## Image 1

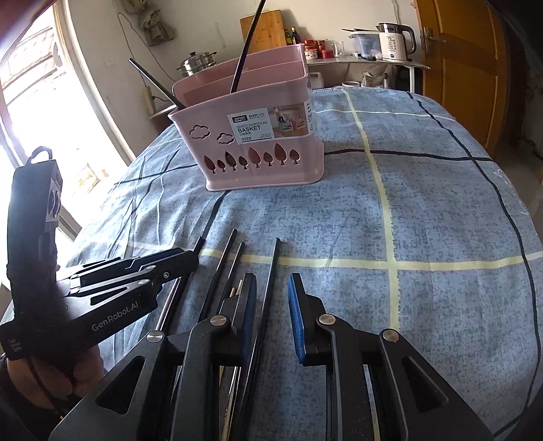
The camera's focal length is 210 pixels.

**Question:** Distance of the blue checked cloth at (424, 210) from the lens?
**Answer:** 14.9 cm

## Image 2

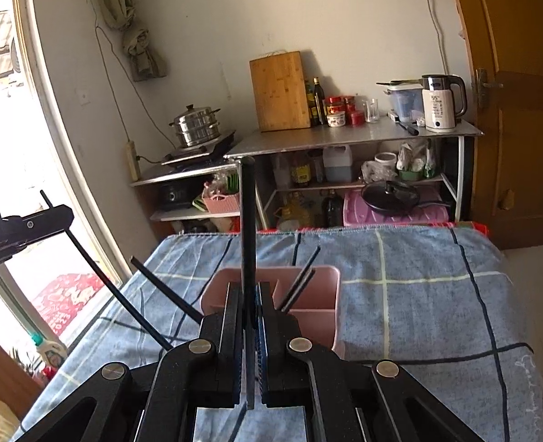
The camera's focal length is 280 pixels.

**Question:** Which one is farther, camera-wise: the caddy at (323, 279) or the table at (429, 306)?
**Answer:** The table

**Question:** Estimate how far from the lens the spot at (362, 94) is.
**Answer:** 138.3 cm

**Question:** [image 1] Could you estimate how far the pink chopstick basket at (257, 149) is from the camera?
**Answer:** 20.0 cm

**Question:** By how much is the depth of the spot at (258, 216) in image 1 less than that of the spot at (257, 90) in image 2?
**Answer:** 129.7 cm

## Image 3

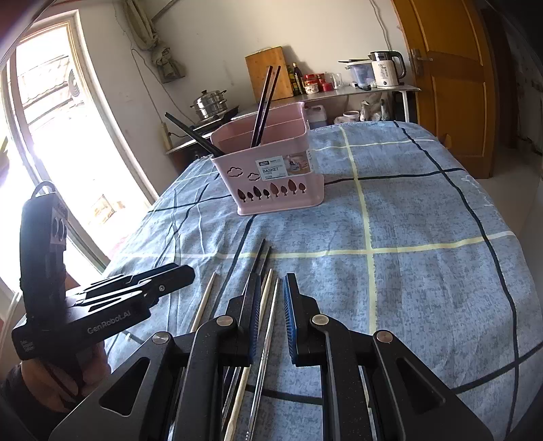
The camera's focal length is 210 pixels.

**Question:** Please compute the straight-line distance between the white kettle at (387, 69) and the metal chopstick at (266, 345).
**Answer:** 132.4 cm

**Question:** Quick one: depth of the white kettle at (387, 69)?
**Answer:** 76.5 cm

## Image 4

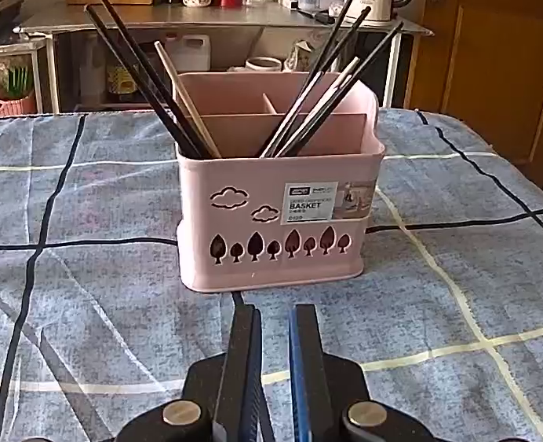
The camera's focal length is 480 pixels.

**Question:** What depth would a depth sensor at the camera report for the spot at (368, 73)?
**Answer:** 165.4 cm

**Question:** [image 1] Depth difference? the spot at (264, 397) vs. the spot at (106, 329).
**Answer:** 2.6 cm

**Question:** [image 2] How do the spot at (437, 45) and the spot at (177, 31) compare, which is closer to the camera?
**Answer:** The spot at (437, 45)

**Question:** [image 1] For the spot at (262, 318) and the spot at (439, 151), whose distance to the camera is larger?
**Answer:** The spot at (439, 151)

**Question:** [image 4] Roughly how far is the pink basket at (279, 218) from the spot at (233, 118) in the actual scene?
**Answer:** 7.9 cm

